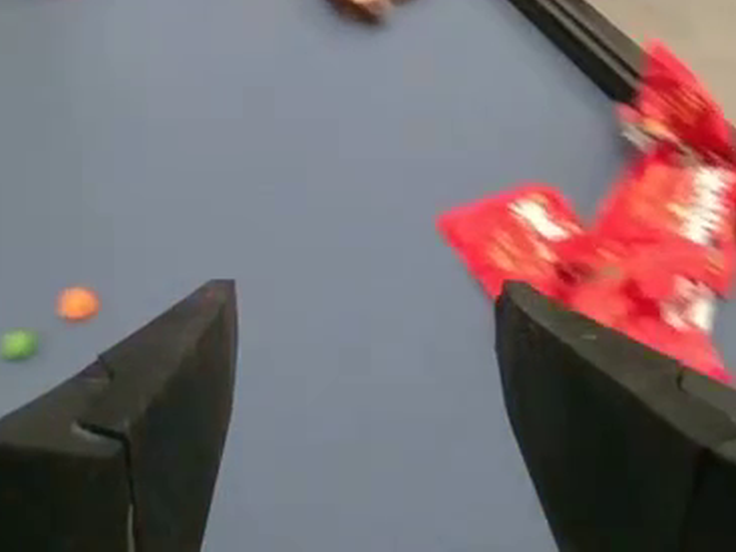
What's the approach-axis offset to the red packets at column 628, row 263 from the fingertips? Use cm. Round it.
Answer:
about 17 centimeters
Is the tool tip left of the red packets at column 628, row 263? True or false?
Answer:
true
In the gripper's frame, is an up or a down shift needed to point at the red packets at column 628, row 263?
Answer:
down
